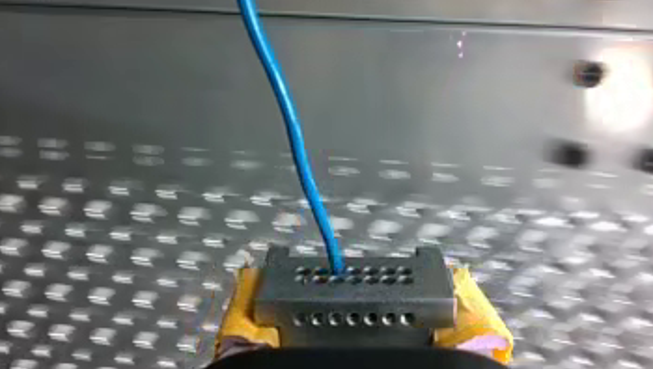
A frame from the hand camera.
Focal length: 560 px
**Need depth of the spot at pixel x=163, y=75 from the camera.
A: 223 millimetres B: 117 millimetres**
A

**Can you measure the spot at pixel x=515, y=183 to the spot at pixel x=265, y=341?
A: 138 millimetres B: 82 millimetres**
A

**I need the actual distance from the spot at pixel x=245, y=341 to the spot at pixel x=163, y=75, not the on-screen one.
A: 211 millimetres B: 142 millimetres**
B

**From where the camera is, is the spot at pixel x=416, y=41 the more distant one compared to the spot at pixel x=265, y=341?
A: No B: Yes**
B

**What is the distance between the camera and the spot at pixel x=105, y=60?
A: 763 millimetres B: 1409 millimetres C: 224 millimetres D: 414 millimetres**
C

